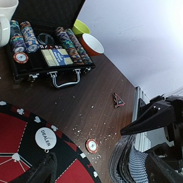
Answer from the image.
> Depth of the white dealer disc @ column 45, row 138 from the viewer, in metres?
0.243
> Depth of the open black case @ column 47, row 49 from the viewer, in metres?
0.353
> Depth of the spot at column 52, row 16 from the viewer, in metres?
0.405
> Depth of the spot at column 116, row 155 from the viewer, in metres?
0.115
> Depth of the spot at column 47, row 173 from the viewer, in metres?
0.076
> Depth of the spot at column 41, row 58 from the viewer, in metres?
0.332
